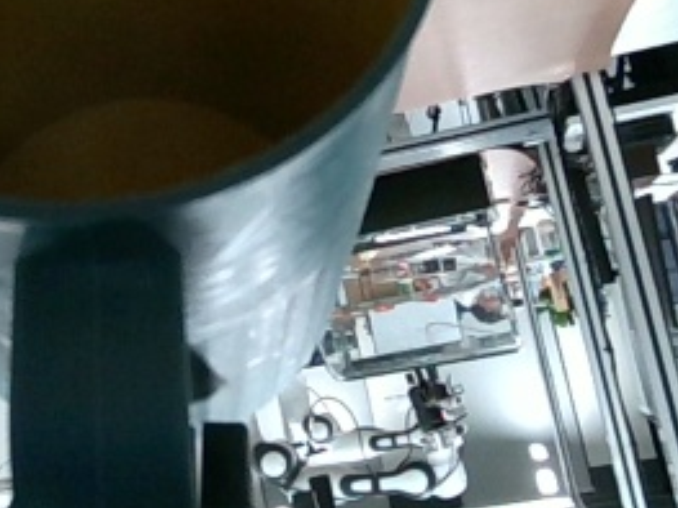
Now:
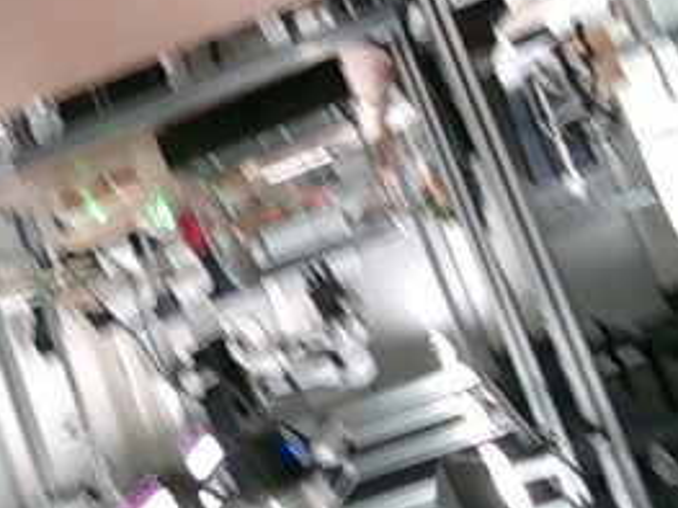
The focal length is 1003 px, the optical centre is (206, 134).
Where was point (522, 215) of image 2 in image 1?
[664, 371]
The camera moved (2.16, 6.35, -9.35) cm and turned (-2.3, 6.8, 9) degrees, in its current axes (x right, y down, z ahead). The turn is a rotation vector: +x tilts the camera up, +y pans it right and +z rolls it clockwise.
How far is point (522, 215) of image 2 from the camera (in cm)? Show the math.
In image 1: (664, 371)
Lens distortion: small
With the camera's turn undone = (664, 371) rotated by (2.3, -6.8, -9) degrees = (551, 258)
Parallax in y = 258 − 215 = 43 px
Pixels from centre = 258 − 134 = 124 px
Depth = (focal length × move down − pixels from centre × move ahead) / parallax = (1003 × 6.35 − 124 × (-9.35)) / 43 = (6369.05 − (-1159.4)) / 43 = 7528.45 / 43 = 175.1 cm
